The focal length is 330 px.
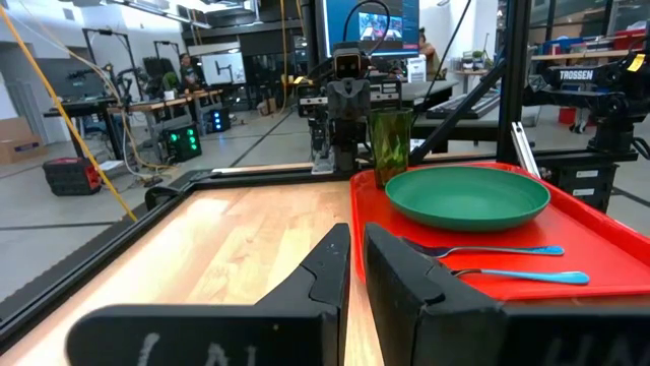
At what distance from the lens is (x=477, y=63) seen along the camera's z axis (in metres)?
4.522

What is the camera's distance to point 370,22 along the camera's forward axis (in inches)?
46.76

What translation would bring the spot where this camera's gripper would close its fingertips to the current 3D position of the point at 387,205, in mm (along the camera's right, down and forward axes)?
(99, 17, 494)

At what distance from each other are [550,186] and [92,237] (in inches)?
116.45

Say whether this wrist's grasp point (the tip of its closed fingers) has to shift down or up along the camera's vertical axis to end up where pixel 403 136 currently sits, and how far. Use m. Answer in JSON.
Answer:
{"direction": "up", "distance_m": 0.115}

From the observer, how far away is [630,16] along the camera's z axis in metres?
4.171

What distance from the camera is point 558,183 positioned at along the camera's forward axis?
2.452 feet

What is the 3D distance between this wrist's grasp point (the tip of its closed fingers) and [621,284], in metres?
0.402

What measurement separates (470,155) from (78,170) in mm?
4018

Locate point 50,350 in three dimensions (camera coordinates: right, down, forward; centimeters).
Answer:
(-28.3, 16.7, 33.3)

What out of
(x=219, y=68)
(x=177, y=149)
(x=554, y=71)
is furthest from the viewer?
(x=219, y=68)

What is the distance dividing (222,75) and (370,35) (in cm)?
481.5

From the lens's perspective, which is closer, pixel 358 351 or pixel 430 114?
pixel 358 351

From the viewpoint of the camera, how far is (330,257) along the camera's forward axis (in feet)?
0.259

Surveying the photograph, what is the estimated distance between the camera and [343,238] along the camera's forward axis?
0.093 metres

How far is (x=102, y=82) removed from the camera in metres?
4.334

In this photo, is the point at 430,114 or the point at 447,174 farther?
the point at 430,114

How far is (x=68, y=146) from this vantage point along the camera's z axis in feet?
16.545

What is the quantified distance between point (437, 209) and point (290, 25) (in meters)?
5.329

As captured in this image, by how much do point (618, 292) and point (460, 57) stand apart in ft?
16.251

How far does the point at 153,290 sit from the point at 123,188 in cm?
388.0

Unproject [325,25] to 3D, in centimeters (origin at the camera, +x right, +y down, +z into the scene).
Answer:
(-0.7, -45.5, 93.1)

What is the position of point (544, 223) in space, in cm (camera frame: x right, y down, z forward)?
(32.3, 5.5, 48.6)

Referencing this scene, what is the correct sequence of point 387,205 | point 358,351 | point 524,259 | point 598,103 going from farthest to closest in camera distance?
point 598,103 → point 387,205 → point 524,259 → point 358,351

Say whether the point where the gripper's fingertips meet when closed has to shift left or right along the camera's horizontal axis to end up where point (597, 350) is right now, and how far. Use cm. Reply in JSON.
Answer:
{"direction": "right", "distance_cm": 2.0}

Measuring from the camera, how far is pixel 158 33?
17.046 feet

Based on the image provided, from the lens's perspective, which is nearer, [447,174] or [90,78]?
[447,174]
